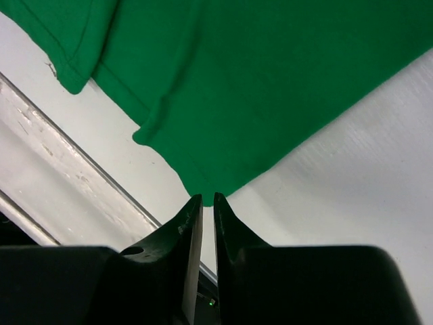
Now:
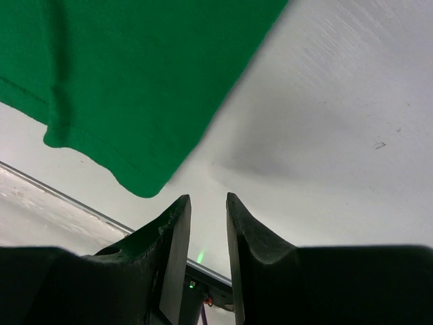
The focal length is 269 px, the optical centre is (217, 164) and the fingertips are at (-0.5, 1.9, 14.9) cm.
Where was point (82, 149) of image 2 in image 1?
[160, 151]
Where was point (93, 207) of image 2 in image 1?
[142, 205]
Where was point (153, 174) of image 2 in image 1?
[219, 186]
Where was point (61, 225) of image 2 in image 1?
[106, 214]
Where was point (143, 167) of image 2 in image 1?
[211, 178]
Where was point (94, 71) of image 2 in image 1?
[201, 90]
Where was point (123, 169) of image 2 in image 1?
[192, 176]
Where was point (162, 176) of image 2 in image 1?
[226, 189]
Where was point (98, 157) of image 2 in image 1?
[172, 160]
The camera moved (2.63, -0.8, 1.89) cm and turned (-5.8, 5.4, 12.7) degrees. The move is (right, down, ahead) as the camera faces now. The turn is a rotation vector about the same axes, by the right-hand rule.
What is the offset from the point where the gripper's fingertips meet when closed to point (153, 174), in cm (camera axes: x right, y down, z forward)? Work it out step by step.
Match in image 1: (219, 186)
Lens distortion: small
Corrected for the turn = (219, 186) rotated by (5.8, -5.4, -12.7) degrees = (196, 161)
Shift in x = 196 - 153 = 43 px
Pixels from centre = 196 - 217 = -21 px
Depth = (focal length * move right - pixels from centre * move ahead) / shift = (269 * 2.63 - (-21) * 1.89) / 43 = (707.47 - (-39.69)) / 43 = 747.16 / 43 = 17.4 cm
Right of the camera = (x - centre x) * depth / focal length = (153 - 217) * 17.4 / 269 = -4.1 cm
Down from the camera = (y - centre y) * depth / focal length = (174 - 164) * 17.4 / 269 = 0.6 cm
From the fingertips = (right, down, depth) - fingertips = (-4.1, 0.6, 17.4) - (-0.5, 1.9, 14.9) = (-3.6, -1.3, 2.5) cm
If I closed now, would that point be between the fingertips? no
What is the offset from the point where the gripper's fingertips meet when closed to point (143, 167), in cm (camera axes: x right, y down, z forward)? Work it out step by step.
Match in image 1: (211, 178)
Lens distortion: small
Corrected for the turn = (211, 178) rotated by (5.8, -5.4, -12.7) degrees = (186, 155)
Shift in x = 186 - 143 = 43 px
Pixels from centre = 186 - 217 = -31 px
Depth = (focal length * move right - pixels from centre * move ahead) / shift = (269 * 2.63 - (-31) * 1.89) / 43 = (707.47 - (-58.59)) / 43 = 766.06 / 43 = 17.8 cm
Right of the camera = (x - centre x) * depth / focal length = (143 - 217) * 17.8 / 269 = -4.9 cm
Down from the camera = (y - centre y) * depth / focal length = (167 - 164) * 17.8 / 269 = 0.2 cm
From the fingertips = (right, down, depth) - fingertips = (-4.9, 0.2, 17.8) - (-0.5, 1.9, 14.9) = (-4.4, -1.7, 2.9) cm
If I closed now, would that point be between the fingertips? no
